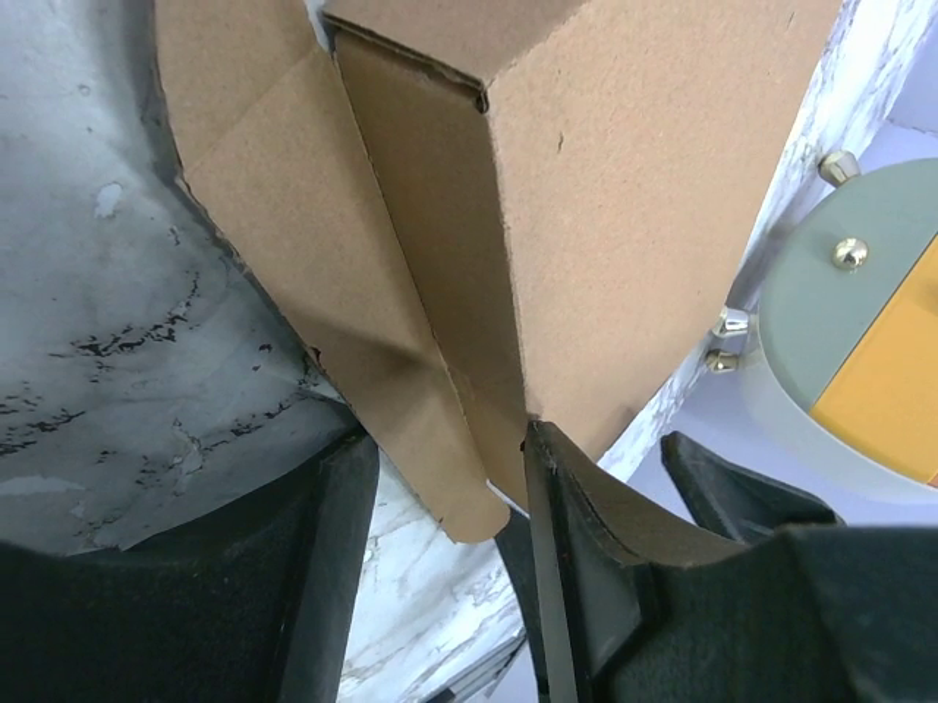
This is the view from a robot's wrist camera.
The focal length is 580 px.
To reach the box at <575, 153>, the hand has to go right.
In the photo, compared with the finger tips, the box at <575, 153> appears higher.
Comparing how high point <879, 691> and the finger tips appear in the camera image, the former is lower.
